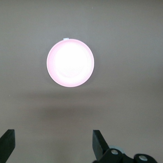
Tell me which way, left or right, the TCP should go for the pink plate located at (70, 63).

Right

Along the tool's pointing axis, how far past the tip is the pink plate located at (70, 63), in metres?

0.415 m

